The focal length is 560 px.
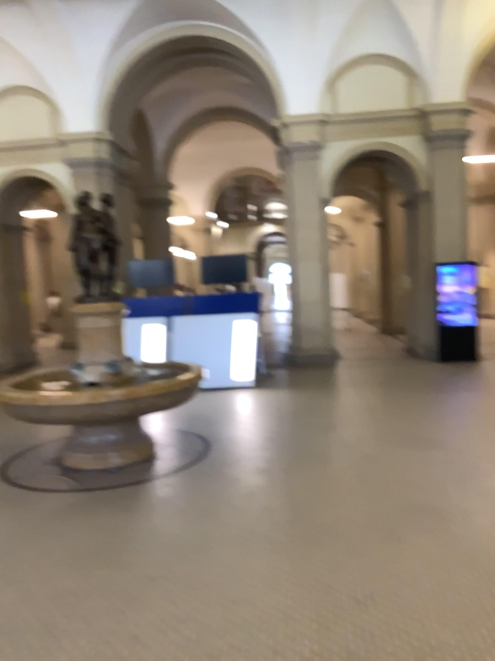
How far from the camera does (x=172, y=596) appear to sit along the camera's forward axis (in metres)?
2.87

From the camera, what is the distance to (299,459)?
4969mm

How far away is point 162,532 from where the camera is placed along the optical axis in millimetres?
3623

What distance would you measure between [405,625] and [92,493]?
2664 millimetres

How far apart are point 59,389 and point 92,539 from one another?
1.40m

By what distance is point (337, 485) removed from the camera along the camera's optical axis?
4332 millimetres

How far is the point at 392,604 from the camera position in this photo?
8.88ft

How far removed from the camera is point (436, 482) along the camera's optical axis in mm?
4289

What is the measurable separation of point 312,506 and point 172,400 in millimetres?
1558

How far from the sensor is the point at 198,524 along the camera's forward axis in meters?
3.72

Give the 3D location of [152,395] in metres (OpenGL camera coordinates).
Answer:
(-0.80, -0.61, -4.72)

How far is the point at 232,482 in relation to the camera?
4465 mm

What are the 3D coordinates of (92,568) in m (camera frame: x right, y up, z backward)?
(-0.88, -1.41, -3.20)

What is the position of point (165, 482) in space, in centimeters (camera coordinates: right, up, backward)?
(-66, -129, -451)

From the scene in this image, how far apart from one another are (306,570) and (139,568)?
0.95 m

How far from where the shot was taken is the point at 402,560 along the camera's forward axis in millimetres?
3133
